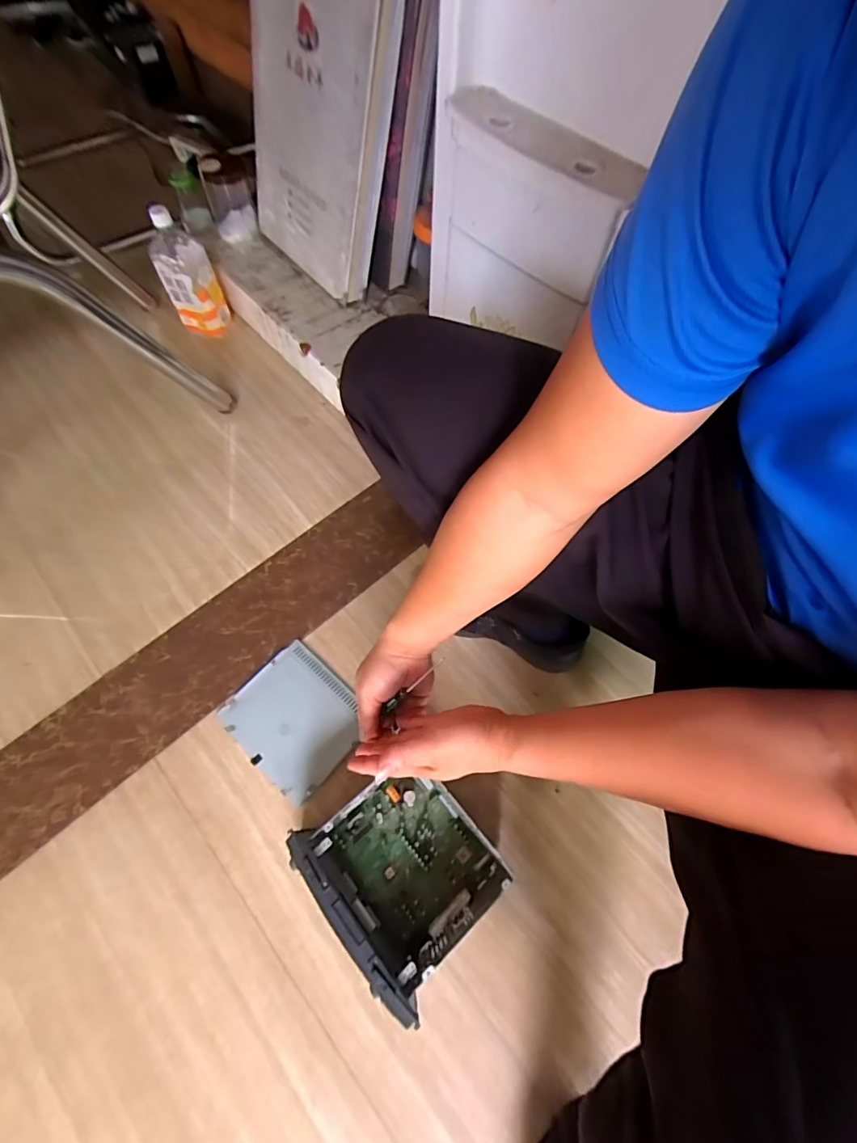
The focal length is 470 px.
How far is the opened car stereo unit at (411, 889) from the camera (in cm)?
55.7
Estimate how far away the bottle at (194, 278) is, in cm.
90.6
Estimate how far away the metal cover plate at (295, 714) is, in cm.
68.0
